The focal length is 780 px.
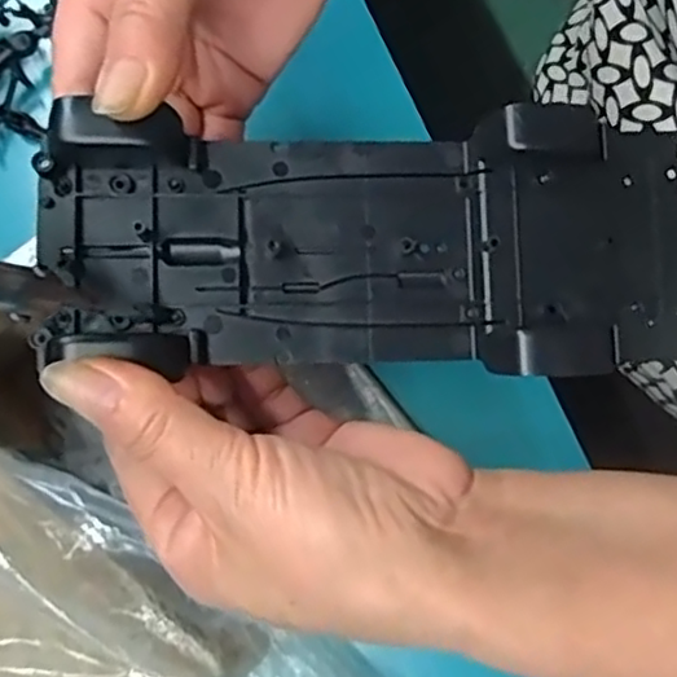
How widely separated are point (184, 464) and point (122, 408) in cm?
2.2

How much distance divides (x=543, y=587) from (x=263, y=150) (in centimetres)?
14.7

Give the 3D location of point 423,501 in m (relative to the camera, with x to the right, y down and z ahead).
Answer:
(0.022, 0.043, 0.203)

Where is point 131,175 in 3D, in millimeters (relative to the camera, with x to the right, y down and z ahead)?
(-62, -49, 235)

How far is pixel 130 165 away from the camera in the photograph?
23.5 centimetres

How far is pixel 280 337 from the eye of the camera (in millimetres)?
233

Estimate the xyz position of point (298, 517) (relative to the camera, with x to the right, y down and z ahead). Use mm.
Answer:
(-10, 43, 189)

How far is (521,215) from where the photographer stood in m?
0.24

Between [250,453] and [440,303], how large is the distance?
0.08 m

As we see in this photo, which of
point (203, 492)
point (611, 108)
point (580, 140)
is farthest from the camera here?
point (611, 108)

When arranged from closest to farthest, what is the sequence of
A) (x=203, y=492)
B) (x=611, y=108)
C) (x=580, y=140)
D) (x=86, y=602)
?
(x=203, y=492), (x=580, y=140), (x=86, y=602), (x=611, y=108)

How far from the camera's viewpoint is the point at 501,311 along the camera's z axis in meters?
0.23

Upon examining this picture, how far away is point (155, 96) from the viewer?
0.21 metres

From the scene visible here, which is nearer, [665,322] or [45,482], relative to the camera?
[665,322]

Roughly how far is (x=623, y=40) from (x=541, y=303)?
0.14 metres

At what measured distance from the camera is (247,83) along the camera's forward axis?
0.913 ft

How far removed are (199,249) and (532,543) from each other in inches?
5.02

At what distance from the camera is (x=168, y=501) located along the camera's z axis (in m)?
0.22

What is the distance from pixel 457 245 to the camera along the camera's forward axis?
0.788 ft

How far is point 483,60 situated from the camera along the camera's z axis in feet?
3.80

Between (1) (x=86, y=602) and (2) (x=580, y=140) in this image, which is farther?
(1) (x=86, y=602)

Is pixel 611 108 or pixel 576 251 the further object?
pixel 611 108

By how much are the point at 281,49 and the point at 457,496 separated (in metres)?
0.16
